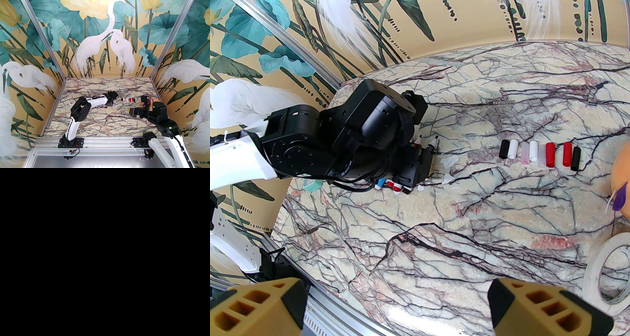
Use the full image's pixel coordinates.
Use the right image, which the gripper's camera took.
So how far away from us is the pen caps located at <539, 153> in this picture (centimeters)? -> The pen caps located at <539, 153> has a depth from the camera of 30.9 centimetres.
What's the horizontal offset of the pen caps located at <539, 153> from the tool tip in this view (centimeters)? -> Centering the tool tip on the pen caps located at <539, 153> calls for a sideways translation of 23.0 centimetres right.
